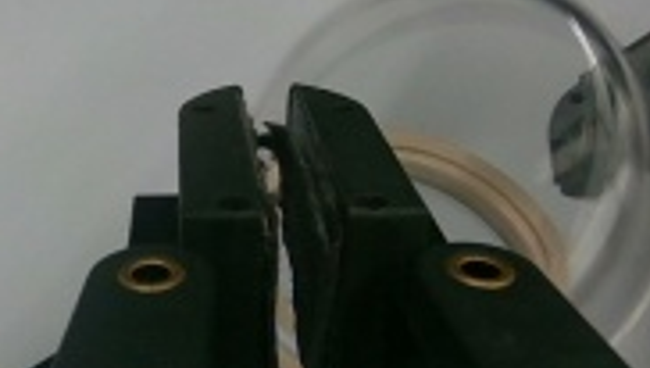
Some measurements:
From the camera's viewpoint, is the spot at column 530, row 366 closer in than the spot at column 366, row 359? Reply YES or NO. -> YES
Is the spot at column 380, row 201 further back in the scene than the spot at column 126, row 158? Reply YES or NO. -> NO
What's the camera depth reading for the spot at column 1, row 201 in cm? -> approximately 26.1 centimetres
